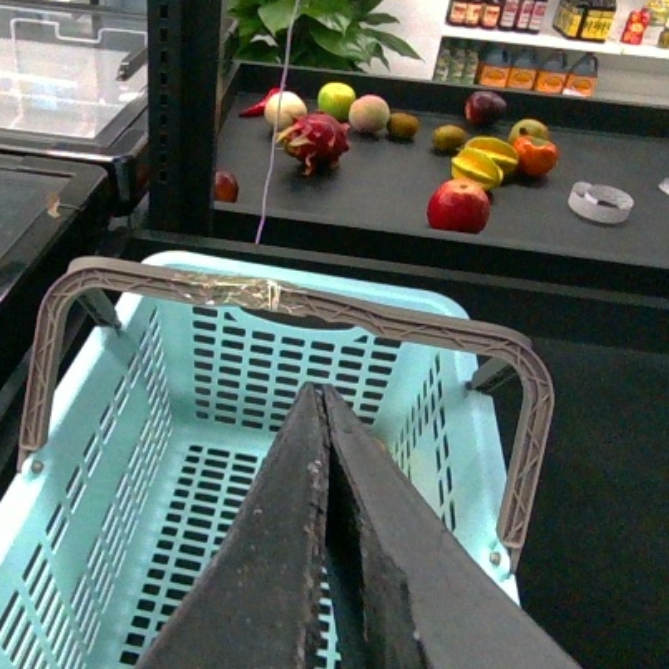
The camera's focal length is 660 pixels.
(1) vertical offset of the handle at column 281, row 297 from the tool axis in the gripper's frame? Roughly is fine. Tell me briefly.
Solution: You'd move 5 in down.
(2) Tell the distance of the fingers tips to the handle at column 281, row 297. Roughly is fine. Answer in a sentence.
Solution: The handle at column 281, row 297 is located 10 in from the end effector's fingertips.
